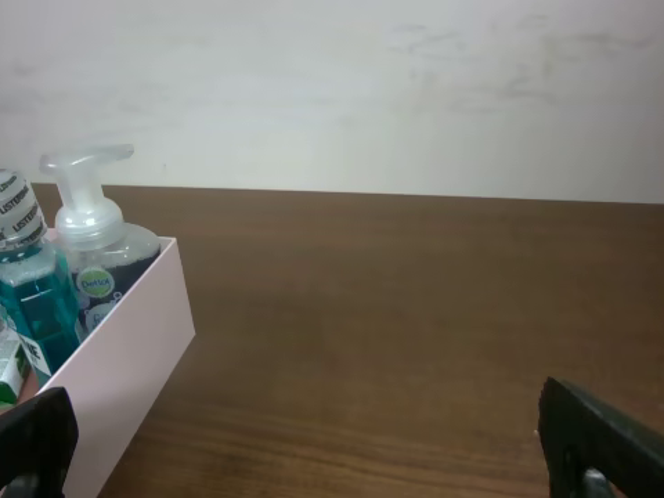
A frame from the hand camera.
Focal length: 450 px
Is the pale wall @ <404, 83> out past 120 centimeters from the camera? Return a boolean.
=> False
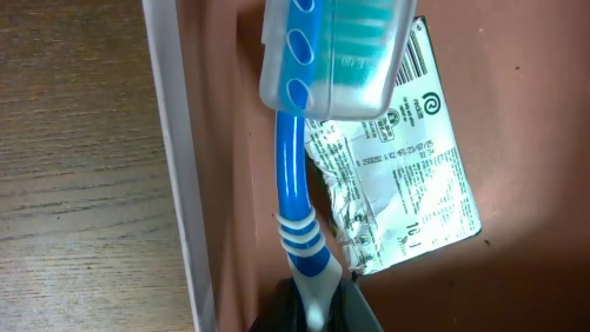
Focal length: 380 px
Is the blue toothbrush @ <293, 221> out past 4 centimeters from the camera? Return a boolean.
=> True
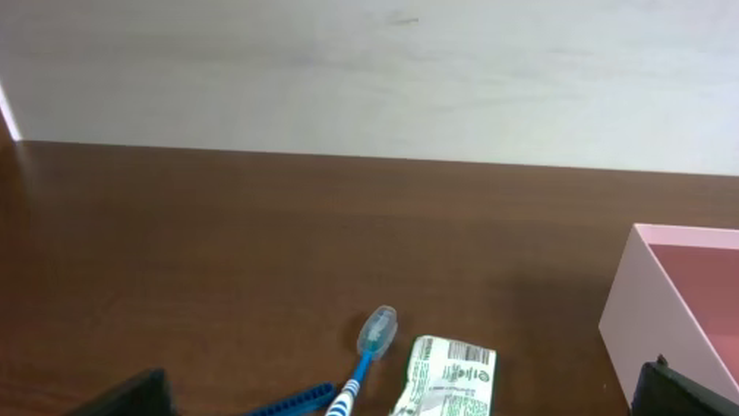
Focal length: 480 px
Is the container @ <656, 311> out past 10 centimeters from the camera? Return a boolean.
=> True
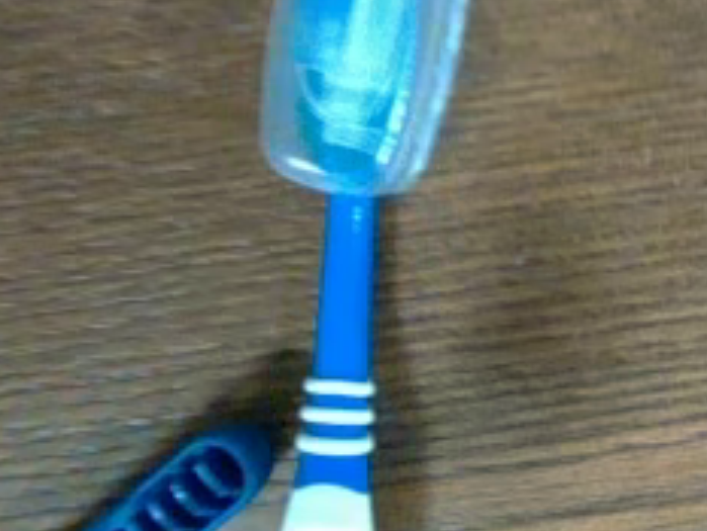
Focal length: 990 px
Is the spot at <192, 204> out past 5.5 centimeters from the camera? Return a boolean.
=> True
